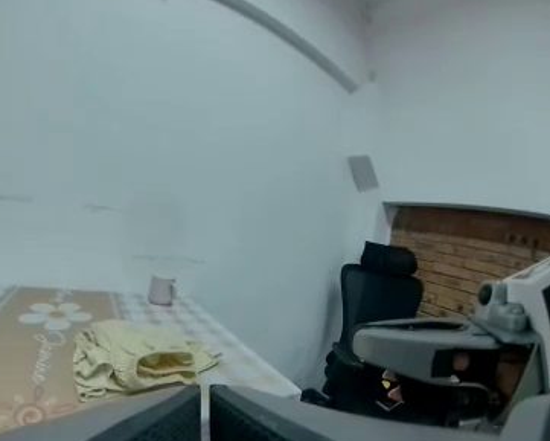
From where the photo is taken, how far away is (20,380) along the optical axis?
133mm

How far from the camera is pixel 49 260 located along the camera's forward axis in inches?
18.93

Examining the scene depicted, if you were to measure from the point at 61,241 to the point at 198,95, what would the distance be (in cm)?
73.9

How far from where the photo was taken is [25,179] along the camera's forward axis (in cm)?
44.4

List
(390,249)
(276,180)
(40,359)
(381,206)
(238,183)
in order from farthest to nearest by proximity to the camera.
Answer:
(381,206) → (390,249) → (276,180) → (238,183) → (40,359)

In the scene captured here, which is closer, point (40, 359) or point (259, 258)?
point (40, 359)

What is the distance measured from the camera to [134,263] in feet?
2.209

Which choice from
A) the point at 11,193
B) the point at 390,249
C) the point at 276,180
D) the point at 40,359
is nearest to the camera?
the point at 40,359

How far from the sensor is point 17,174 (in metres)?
0.428

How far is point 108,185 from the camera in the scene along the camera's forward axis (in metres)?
0.627

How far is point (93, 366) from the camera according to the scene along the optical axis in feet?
0.667

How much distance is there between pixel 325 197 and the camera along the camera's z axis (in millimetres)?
1357

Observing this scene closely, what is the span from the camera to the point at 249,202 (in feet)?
3.290

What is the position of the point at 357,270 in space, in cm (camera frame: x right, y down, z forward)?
(47.9, 27.1, 134.3)

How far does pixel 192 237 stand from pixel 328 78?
127.8 centimetres

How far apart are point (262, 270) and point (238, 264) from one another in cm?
14.3

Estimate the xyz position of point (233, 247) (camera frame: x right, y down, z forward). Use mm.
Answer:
(-167, 112, 949)

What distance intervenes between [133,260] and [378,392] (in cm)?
120.8

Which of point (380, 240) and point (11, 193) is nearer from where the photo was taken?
point (11, 193)

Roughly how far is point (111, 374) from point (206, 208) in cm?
70.7

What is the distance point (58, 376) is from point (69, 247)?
0.505 metres

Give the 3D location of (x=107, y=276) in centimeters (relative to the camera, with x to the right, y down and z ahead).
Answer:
(-54.6, 16.9, 60.6)

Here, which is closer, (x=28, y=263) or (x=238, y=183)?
(x=28, y=263)
